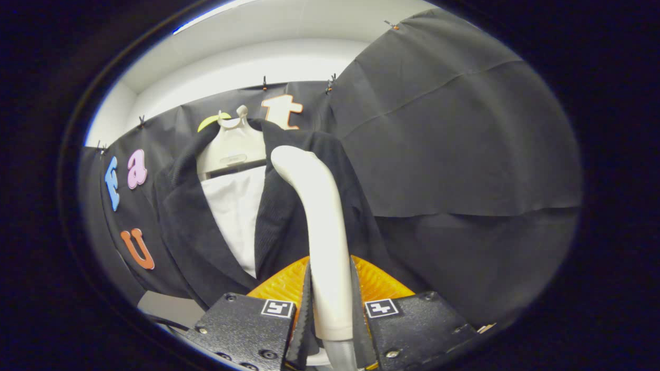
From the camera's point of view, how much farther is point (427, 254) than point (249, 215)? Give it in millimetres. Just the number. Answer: 202
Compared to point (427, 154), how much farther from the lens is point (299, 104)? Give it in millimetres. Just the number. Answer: 422
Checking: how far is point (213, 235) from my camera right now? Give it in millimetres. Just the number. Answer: 196
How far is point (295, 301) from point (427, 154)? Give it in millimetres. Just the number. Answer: 451
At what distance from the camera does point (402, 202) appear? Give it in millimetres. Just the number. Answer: 486
